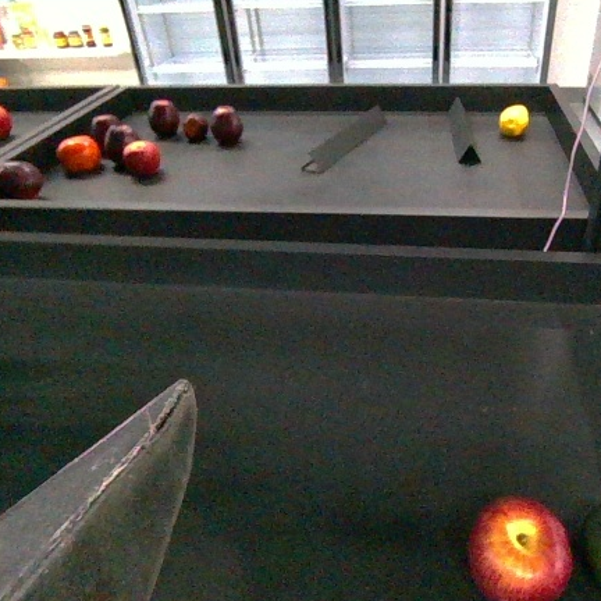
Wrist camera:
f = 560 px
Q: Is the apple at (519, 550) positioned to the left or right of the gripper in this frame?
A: Right.
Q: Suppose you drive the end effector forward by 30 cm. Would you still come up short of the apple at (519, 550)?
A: No.
